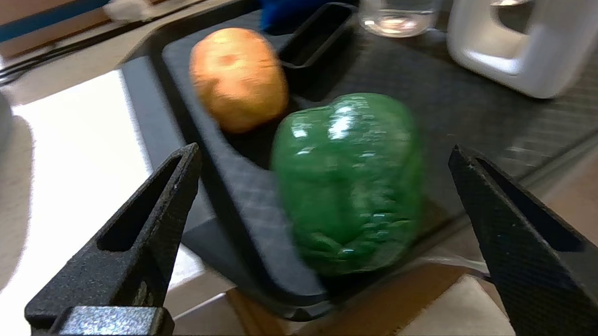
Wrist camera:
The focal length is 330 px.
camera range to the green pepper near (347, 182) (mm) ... 141
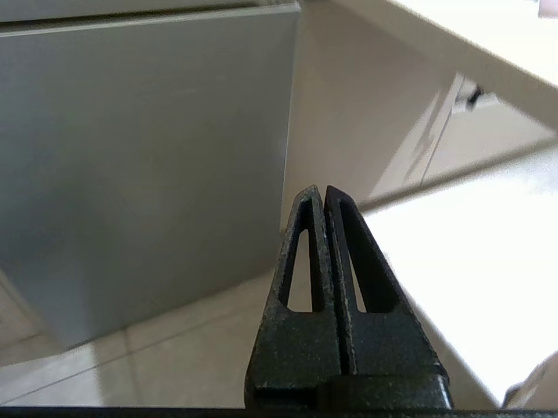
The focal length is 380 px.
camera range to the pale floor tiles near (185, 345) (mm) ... 1069
